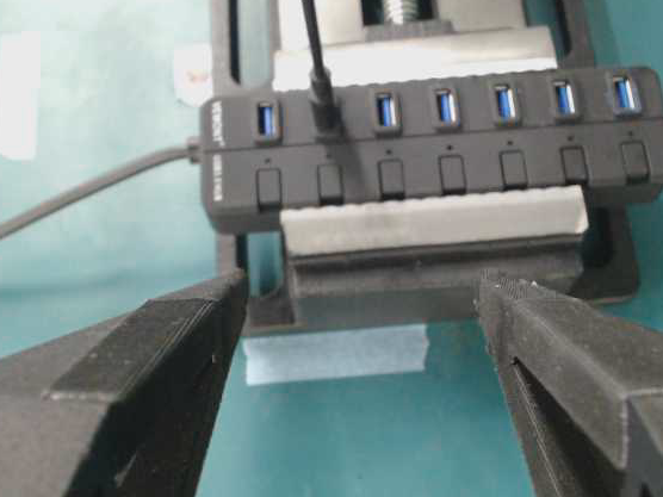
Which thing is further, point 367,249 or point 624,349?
point 367,249

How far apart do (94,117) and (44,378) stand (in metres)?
0.27

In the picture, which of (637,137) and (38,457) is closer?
(38,457)

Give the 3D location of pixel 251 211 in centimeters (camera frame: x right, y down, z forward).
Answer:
(-2.7, -1.2, 26.1)

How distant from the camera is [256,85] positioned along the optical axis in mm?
342

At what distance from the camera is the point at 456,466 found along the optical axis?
28.2 cm

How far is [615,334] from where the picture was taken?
0.11 metres

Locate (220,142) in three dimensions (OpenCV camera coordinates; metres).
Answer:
(-0.038, -0.036, 0.268)

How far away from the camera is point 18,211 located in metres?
0.33

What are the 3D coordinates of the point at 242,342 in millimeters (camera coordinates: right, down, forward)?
(-35, 37, 301)

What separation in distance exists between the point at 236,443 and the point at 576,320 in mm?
198

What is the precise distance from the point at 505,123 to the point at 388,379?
104mm

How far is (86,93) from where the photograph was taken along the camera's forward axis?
13.53 inches

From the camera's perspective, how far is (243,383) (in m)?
0.30

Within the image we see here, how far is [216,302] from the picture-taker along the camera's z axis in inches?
5.20

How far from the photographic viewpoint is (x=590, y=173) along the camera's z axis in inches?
10.24

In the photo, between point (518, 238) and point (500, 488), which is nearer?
point (518, 238)

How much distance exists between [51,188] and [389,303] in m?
0.16

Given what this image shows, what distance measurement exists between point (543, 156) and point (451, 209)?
0.04 meters

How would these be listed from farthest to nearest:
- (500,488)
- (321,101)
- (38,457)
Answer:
(500,488) > (321,101) > (38,457)

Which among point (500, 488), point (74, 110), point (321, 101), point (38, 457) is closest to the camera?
point (38, 457)

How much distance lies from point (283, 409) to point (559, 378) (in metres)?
0.20

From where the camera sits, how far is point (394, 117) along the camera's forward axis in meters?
0.27
